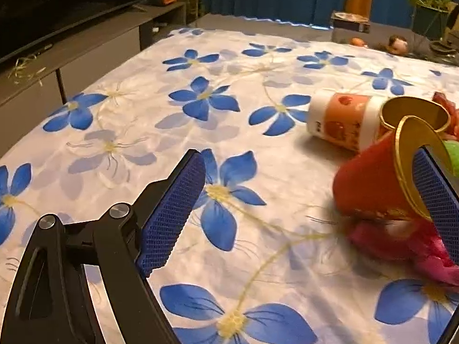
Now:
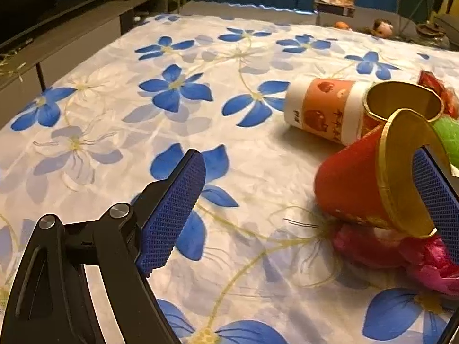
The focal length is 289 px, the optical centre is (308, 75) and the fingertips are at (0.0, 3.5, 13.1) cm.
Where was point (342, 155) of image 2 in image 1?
[357, 161]
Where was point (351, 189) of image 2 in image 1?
[366, 190]
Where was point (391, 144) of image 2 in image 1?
[400, 149]
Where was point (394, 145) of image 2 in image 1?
[401, 149]
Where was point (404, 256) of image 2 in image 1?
[412, 248]
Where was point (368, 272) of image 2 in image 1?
[380, 264]
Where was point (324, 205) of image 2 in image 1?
[342, 204]
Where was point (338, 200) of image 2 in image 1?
[354, 200]
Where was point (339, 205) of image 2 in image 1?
[356, 204]
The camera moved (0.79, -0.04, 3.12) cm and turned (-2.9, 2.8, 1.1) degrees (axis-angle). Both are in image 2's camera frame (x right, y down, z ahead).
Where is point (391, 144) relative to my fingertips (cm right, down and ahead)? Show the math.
Same point in image 1: (400, 149)
Lens distortion: too large to triangulate
Depth by eye: about 16.1 cm
Right of the camera: about 4.8 cm
Down from the camera: about 4.0 cm
Offset = (right, down, depth) - fingertips = (4.8, 4.0, 16.1) - (0.0, 3.5, 13.1) = (4.8, 0.5, 3.0) cm
Is that point where the fingertips would close? no
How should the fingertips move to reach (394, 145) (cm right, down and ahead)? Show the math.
Same point in image 1: (401, 149)
Lens distortion: too large to triangulate
Depth by eye: about 16.3 cm
Right of the camera: about 5.1 cm
Down from the camera: about 4.1 cm
Offset = (right, down, depth) - fingertips = (5.1, 4.1, 16.3) - (0.0, 3.5, 13.1) = (5.1, 0.6, 3.2) cm
Is that point where the fingertips would close? no
